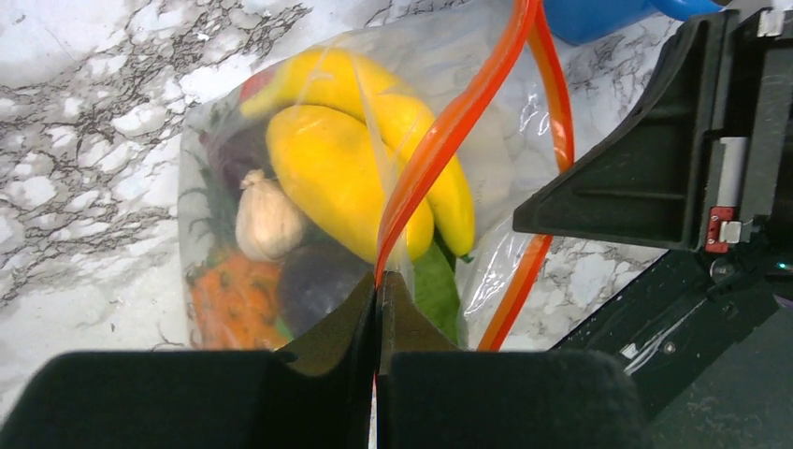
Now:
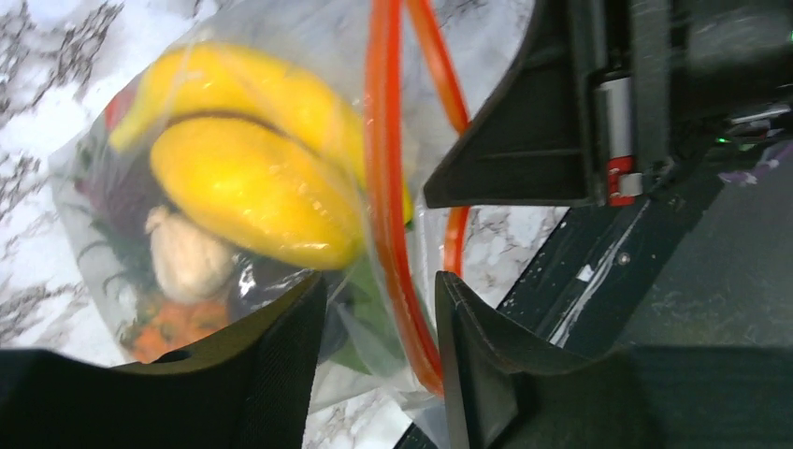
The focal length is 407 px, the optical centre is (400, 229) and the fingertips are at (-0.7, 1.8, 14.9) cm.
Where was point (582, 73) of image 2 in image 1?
[700, 129]
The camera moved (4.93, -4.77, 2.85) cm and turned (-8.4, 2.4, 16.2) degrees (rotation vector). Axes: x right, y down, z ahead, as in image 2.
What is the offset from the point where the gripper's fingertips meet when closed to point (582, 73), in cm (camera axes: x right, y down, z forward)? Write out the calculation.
Same point in image 1: (700, 129)
Lens distortion: small
With the camera's turn undone = (700, 129) rotated by (8.4, -2.4, -16.2) degrees = (643, -15)
Shift in y = -15 - 73 = -88 px
Pixels from centre = -15 - 229 = -244 px
Depth = (focal length × move down - pixels from centre × move ahead) / shift = (407 × (-4.77) - (-244) × 2.85) / (-88) = (-1941.39 - (-695.4)) / (-88) = -1245.99 / (-88) = 14.2 cm
Right of the camera = (x - centre x) × depth / focal length = (582 - 400) × 14.2 / 407 = 6.3 cm
Down from the camera = (y - centre y) × depth / focal length = (73 - 229) × 14.2 / 407 = -5.4 cm
From the fingertips = (right, down, depth) - fingertips = (6.3, -5.4, 14.2) - (-0.7, 1.8, 14.9) = (7.0, -7.2, -0.7) cm
Between the fingers? no
